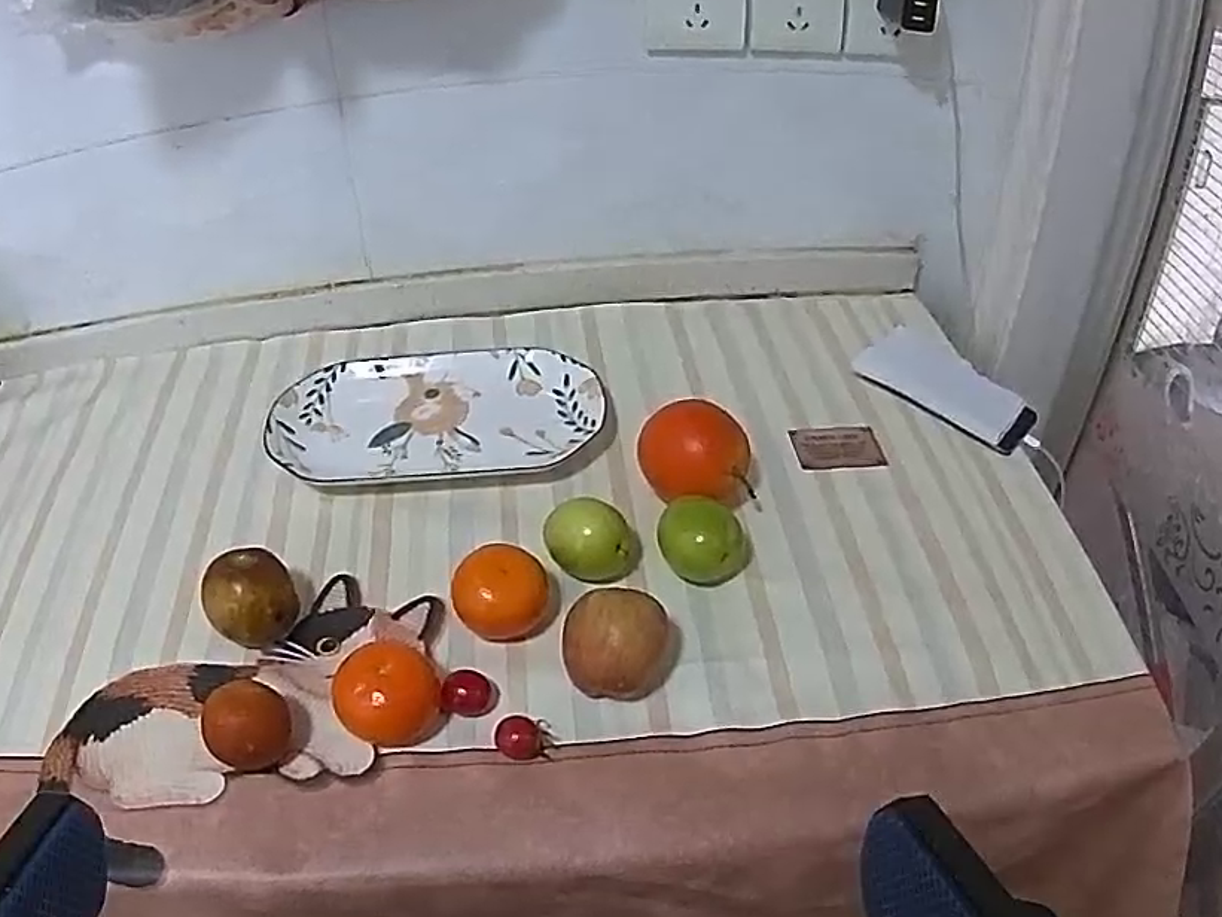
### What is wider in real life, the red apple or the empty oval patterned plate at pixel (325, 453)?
the empty oval patterned plate

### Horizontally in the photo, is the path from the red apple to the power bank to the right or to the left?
right

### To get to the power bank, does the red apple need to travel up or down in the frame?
up

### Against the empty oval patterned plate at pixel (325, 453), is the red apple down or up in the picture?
down

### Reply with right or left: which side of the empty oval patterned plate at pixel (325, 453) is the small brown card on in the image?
right

